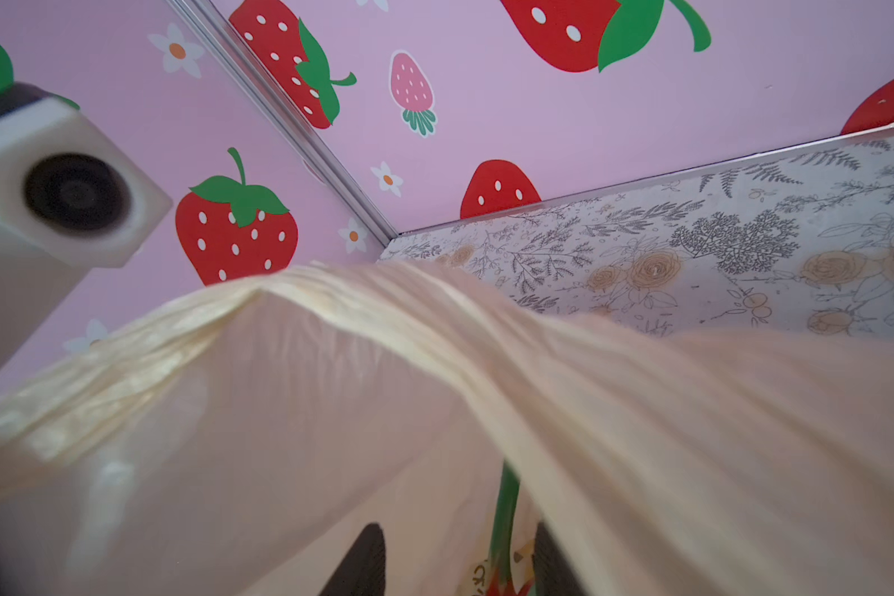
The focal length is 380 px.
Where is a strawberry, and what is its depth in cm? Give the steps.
Location: (236, 228)
Edges: (192, 264), (273, 193)
Span in the image = √((273 - 192)² + (264 - 193)²) = 108 px
Real span ≈ 16.2 cm
Distance from the camera = focal length · real span / span in the image = 380 · 16.2 / 108 = 57.0 cm
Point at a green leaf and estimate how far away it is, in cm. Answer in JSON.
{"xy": [633, 22], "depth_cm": 32.2}
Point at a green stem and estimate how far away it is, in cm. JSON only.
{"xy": [701, 36], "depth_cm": 30.7}
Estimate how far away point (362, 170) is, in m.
0.657
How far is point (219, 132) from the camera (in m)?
0.571
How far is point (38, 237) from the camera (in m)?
0.099
